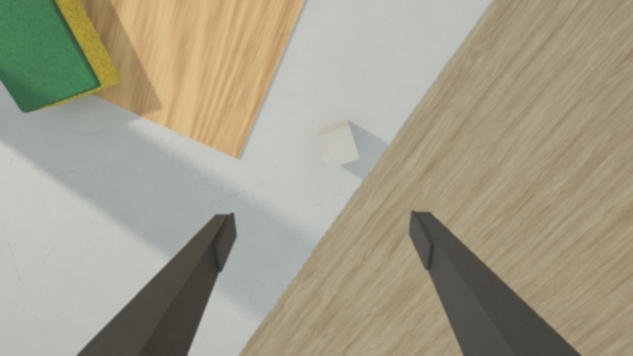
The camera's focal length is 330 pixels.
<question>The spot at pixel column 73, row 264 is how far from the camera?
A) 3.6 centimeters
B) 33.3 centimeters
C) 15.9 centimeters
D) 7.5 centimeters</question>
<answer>B</answer>
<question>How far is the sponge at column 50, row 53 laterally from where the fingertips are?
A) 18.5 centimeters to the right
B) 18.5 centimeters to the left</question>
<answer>B</answer>
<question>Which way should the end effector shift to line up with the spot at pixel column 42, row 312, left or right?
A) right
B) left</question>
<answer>B</answer>
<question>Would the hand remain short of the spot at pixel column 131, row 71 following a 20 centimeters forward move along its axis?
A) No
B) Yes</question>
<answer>A</answer>
